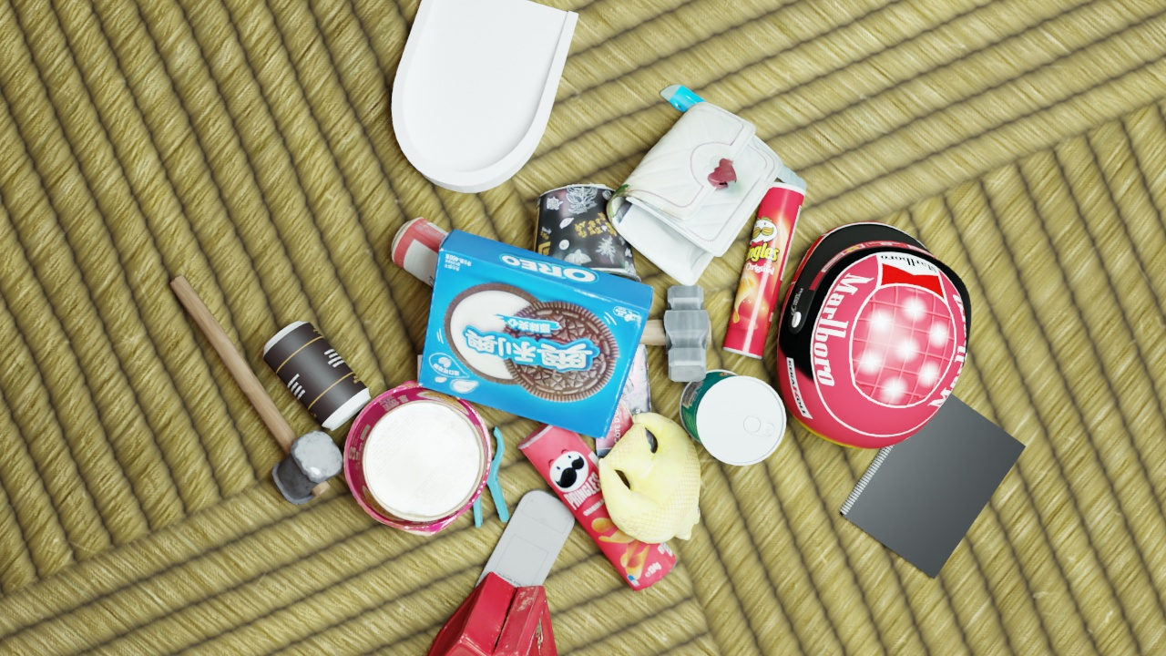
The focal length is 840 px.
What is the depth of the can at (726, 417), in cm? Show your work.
Opposite edges: (679, 417), (786, 417)
Real span ≈ 12.7 cm
Span in pixels = 786 - 679 = 107 px
Depth = focal length · real span / span in pixels = 840 · 12.7 / 107 = 99.7 cm
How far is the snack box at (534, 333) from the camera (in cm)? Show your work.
Opposite edges: (431, 306), (632, 364)
Real span ≈ 23.9 cm
Span in pixels = √((632 - 431)² + (364 - 306)²) = 209 px
Depth = focal length · real span / span in pixels = 840 · 23.9 / 209 = 96.1 cm
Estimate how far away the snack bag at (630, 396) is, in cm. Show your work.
Opposite edges: (646, 348), (597, 455)
Real span ≈ 15.0 cm
Span in pixels = √((646 - 597)² + (455 - 348)²) = 118 px
Depth = focal length · real span / span in pixels = 840 · 15.0 / 118 = 106.8 cm
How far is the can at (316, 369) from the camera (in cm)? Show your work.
Opposite edges: (278, 330), (352, 416)
Real span ≈ 13.9 cm
Span in pixels = √((352 - 278)² + (416 - 330)²) = 113 px
Depth = focal length · real span / span in pixels = 840 · 13.9 / 113 = 103.3 cm
